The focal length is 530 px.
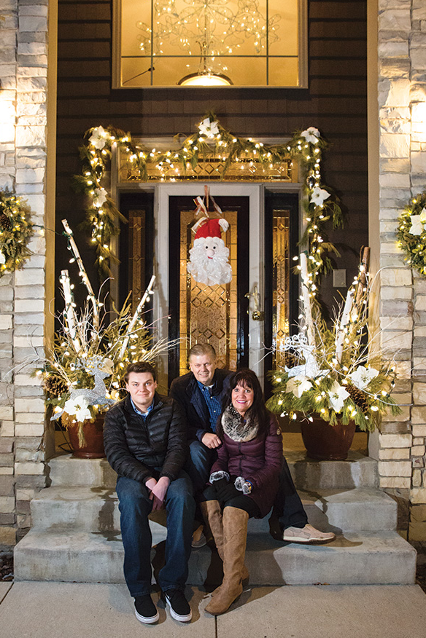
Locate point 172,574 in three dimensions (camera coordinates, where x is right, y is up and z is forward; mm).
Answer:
(-193, -1220, 2557)

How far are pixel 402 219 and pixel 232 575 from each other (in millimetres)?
2318

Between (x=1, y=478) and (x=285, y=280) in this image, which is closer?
(x=1, y=478)

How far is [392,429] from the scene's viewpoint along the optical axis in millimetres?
3404

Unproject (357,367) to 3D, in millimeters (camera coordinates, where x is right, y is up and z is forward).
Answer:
(956, -321, 3545)

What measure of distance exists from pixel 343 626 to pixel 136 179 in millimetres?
3936

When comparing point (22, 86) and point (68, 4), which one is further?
point (68, 4)

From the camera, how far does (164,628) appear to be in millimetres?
2434

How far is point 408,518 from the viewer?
11.1 feet

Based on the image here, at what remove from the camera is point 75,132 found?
4.87m

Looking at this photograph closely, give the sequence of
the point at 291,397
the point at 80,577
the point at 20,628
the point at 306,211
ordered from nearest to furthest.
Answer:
1. the point at 20,628
2. the point at 80,577
3. the point at 291,397
4. the point at 306,211

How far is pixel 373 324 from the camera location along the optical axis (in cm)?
353

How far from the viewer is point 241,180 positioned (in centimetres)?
496

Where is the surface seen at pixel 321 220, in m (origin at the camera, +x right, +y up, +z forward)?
(0.97, 0.88, 4.75)

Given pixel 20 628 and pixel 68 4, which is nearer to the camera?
pixel 20 628

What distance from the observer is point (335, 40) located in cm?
486

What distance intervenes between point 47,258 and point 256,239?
6.94 ft

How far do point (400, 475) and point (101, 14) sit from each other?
4.62m

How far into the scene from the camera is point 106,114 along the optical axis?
4.88 metres

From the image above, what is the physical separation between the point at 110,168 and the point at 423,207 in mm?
2844

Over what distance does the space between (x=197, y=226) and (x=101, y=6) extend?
7.27ft

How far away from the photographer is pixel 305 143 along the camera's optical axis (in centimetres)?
473

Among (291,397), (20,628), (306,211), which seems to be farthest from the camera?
(306,211)
